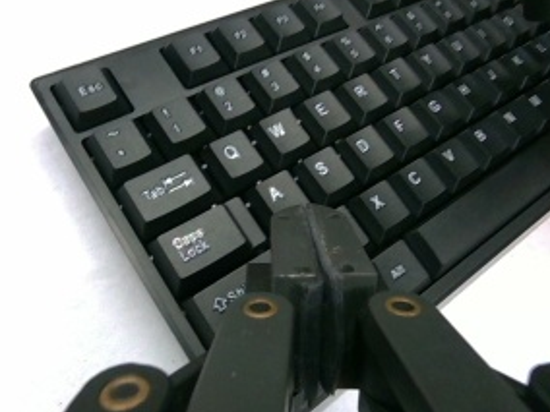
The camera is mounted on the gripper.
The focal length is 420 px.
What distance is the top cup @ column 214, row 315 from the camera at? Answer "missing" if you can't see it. missing
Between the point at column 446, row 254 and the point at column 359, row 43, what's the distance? distance from the point at column 446, row 254 to the point at column 359, row 43 is roughly 8.6 cm
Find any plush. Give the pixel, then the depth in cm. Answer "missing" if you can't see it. missing
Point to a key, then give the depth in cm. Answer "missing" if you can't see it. column 277, row 188, 13.0 cm
